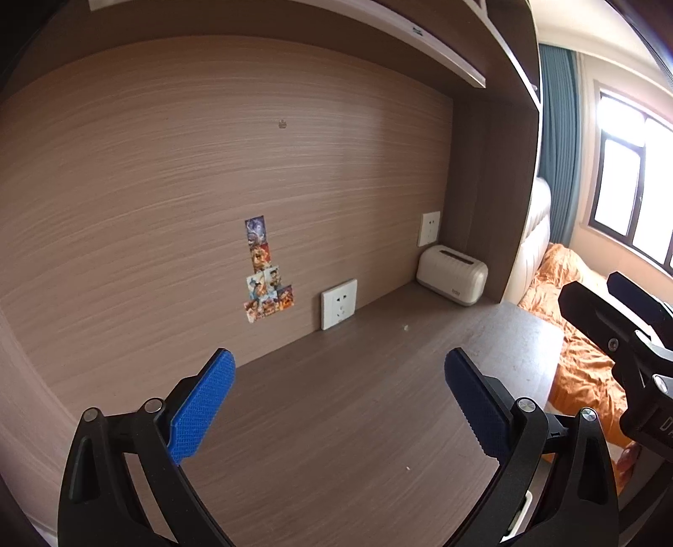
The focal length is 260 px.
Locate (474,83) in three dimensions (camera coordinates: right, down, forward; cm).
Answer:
(21.9, -31.7, 27.7)

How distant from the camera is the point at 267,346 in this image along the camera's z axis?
434 millimetres

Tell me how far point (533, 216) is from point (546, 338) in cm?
65.1

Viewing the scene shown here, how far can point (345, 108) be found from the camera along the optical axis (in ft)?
1.093

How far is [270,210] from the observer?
0.336 m

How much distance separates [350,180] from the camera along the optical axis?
0.403 m

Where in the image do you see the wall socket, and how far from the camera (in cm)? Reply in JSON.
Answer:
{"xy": [339, 304], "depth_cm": 49.7}

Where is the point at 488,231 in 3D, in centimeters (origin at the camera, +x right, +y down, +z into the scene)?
(38.0, -12.7, 56.3)

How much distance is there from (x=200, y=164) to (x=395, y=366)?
0.421 m

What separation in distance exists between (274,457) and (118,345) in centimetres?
25.8

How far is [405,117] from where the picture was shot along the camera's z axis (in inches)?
16.47

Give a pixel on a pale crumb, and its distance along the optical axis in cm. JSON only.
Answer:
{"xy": [406, 326], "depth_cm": 51.8}

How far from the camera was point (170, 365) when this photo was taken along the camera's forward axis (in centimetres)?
31.7

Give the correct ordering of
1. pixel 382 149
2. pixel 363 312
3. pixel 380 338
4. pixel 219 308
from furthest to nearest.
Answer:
pixel 363 312, pixel 380 338, pixel 382 149, pixel 219 308

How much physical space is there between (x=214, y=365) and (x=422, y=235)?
602 millimetres

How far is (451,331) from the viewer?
502 mm

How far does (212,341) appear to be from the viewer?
35.3 centimetres

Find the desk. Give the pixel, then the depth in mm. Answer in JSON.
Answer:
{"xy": [345, 421], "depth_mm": 330}

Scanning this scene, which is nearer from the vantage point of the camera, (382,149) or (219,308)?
(219,308)

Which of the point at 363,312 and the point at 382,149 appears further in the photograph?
the point at 363,312
